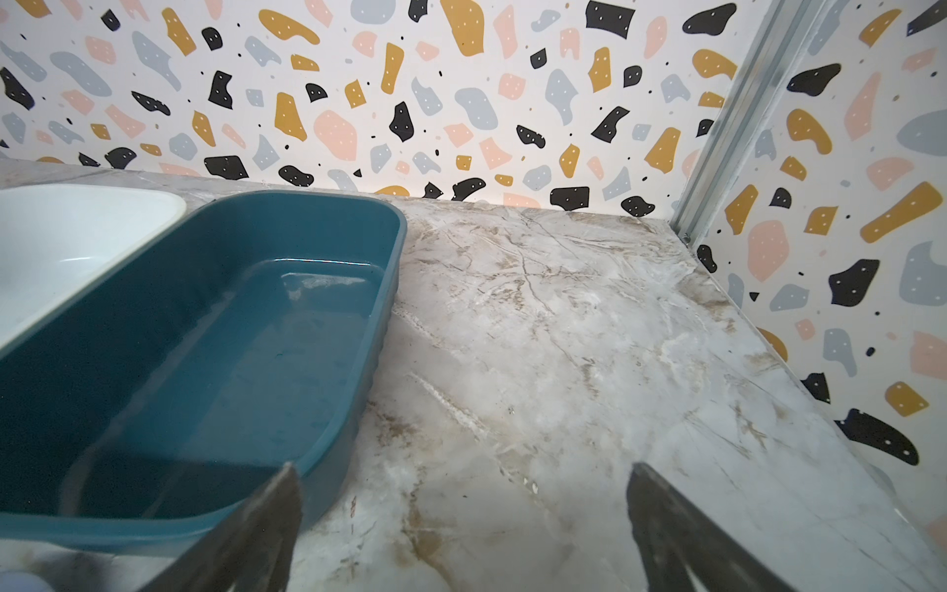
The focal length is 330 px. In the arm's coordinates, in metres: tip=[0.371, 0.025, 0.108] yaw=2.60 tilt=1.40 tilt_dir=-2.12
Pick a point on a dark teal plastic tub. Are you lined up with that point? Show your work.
Dark teal plastic tub: pixel (195, 375)
Spot straight below the gripper: (453, 590)
Error right in the picture ≈ -0.173 m
Error up in the picture ≈ 0.097 m
Picture right, in the arm's axes = (cos(yaw), sin(yaw)) = (cos(2.60), sin(2.60)) = (-0.857, 0.516)
Picture up, in the arm's axes = (-sin(yaw), cos(yaw)) = (-0.516, -0.857)
Move = error right * picture right + error up * picture up = -0.173 * (-0.857, 0.516) + 0.097 * (-0.516, -0.857) = (0.098, -0.172) m
Goal = tip + move = (0.371, 0.025) + (0.098, -0.172) = (0.469, -0.147) m
Length of the move = sqrt(0.098^2 + (-0.172)^2) = 0.198 m
Lined up (within 0.02 m)? 0.198 >= 0.02, so no
